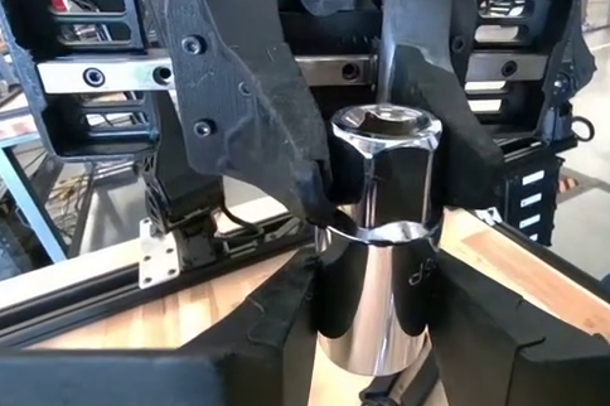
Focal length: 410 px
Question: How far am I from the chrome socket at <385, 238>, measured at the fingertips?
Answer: 1.1 in

